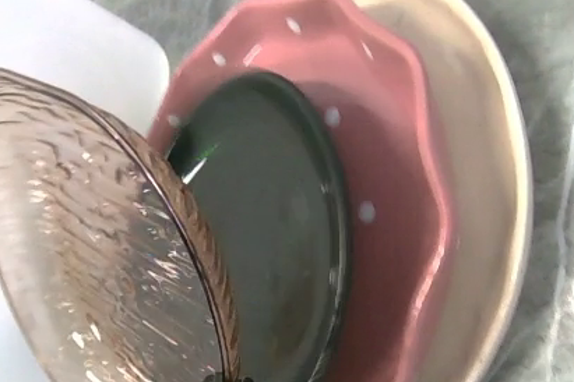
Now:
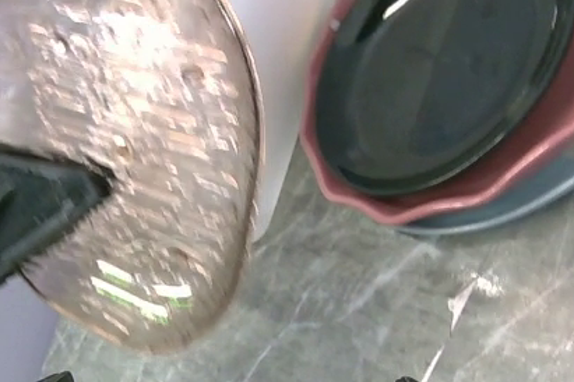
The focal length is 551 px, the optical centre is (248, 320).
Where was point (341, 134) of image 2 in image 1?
hidden
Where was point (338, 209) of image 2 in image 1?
out of view
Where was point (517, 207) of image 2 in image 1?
out of view
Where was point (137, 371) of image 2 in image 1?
out of view
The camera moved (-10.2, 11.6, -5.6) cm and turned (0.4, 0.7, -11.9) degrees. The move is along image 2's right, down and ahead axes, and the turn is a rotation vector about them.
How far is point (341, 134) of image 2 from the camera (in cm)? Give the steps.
In image 1: hidden, so can't triangulate
Depth ≈ 32.3 cm
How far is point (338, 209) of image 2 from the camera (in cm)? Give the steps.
In image 1: out of view, so can't triangulate
Depth ≈ 36.1 cm
